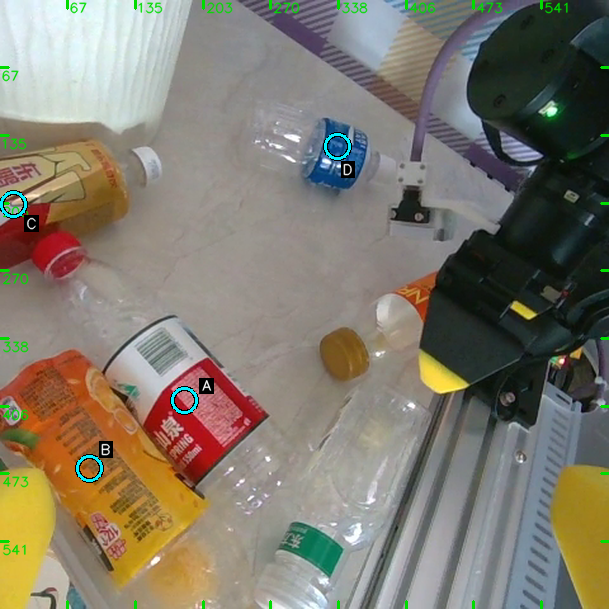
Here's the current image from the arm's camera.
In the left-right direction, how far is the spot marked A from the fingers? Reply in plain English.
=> About 6.6 centimetres to the left.
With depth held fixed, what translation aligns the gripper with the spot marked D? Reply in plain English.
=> 3.9 centimetres to the right and 0.0 centimetres up in the gripper frame.
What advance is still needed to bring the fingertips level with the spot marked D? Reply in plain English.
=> I'd say 43.1 centimetres.
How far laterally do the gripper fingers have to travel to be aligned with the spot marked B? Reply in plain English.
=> 10.9 centimetres to the left.
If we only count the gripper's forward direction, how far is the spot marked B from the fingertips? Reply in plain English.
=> That'd be 12.7 centimetres.
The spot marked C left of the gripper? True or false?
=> true
